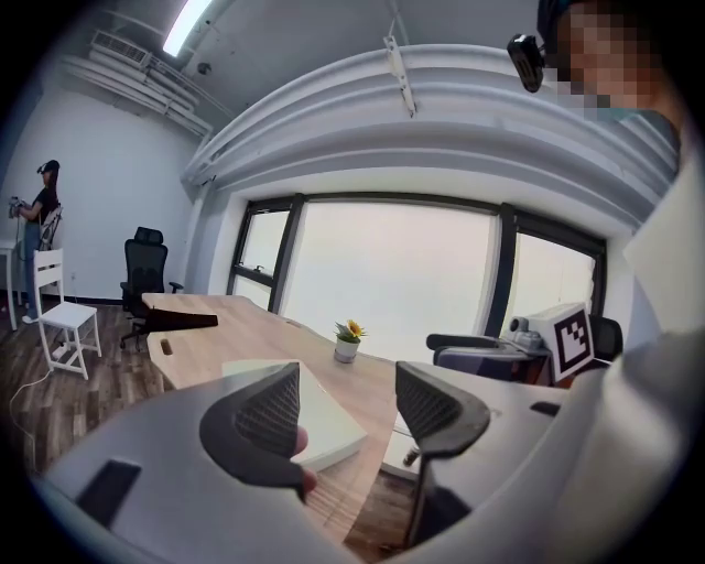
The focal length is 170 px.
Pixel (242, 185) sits 156 centimetres from the camera.
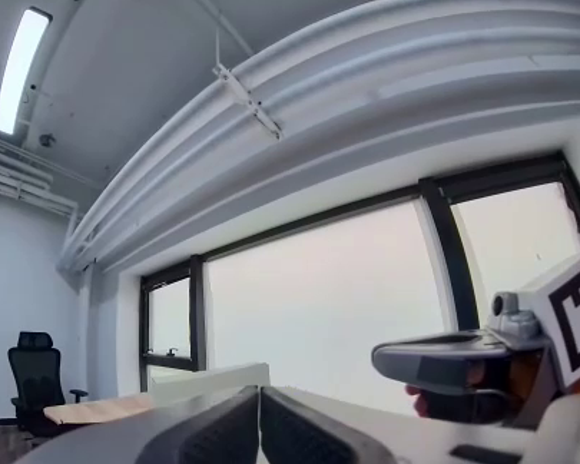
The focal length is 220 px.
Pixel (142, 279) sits 203 centimetres from the camera.
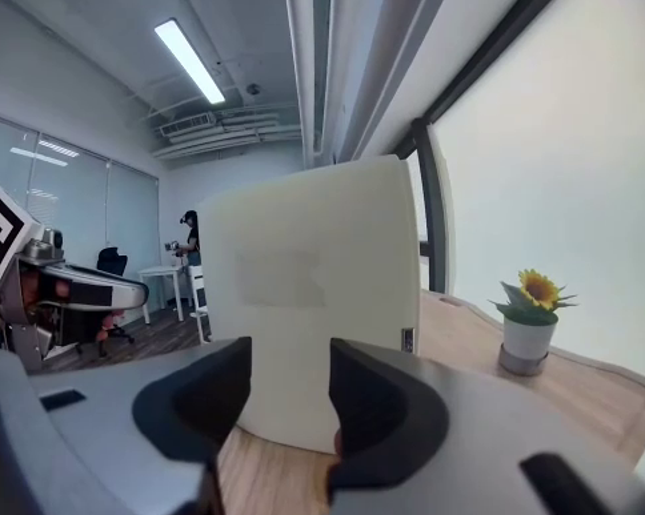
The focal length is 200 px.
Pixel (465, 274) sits 112 centimetres from the camera.
